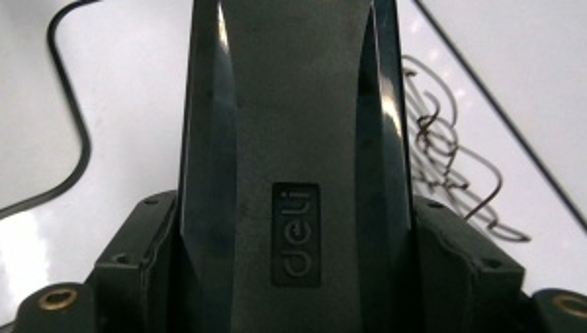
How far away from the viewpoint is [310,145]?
0.259 ft

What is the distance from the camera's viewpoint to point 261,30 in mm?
85

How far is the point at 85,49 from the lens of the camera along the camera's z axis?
0.566 ft

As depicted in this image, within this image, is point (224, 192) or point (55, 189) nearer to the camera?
point (224, 192)

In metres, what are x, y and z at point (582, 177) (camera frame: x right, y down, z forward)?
(0.117, 0.005, 0.188)

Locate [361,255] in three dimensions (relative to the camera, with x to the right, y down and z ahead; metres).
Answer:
(0.012, 0.016, 0.076)

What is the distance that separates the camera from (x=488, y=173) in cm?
17.7

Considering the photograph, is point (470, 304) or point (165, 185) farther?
point (165, 185)

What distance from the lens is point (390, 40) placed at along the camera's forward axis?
0.087 m

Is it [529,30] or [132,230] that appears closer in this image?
[132,230]

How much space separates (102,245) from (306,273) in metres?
0.096

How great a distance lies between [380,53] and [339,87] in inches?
0.44

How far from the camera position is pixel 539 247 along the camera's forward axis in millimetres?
167

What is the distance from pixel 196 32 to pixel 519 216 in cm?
14.4

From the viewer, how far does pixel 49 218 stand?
0.142 meters

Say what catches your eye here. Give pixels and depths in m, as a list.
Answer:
- eraser (290,198): 0.077 m

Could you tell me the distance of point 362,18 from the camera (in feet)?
0.287
